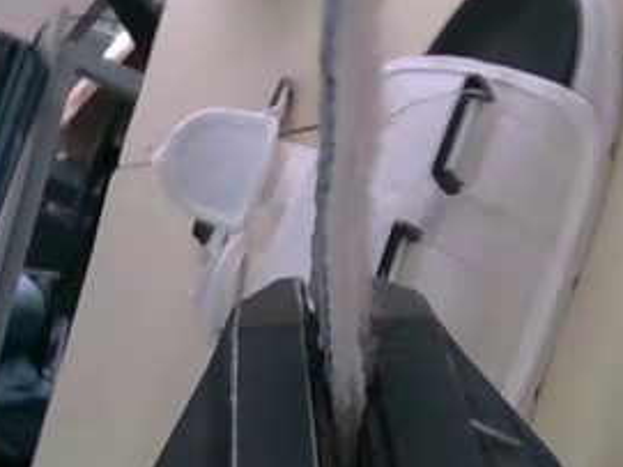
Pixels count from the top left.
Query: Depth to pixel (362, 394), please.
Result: 7 cm.
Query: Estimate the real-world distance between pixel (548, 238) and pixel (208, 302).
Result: 19 cm.
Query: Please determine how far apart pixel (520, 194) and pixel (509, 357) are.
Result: 5 cm.
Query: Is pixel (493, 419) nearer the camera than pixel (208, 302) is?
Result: Yes.
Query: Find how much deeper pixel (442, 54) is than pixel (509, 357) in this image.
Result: 6 cm.
